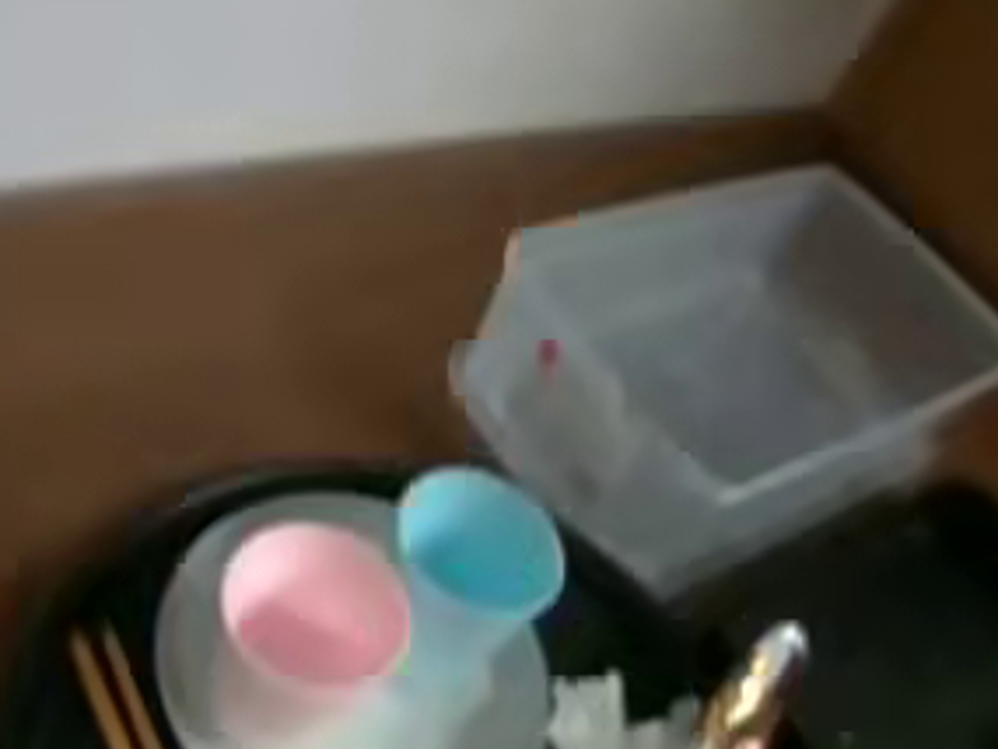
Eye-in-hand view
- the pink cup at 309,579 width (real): 2.9 in
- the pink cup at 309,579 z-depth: 18.1 in
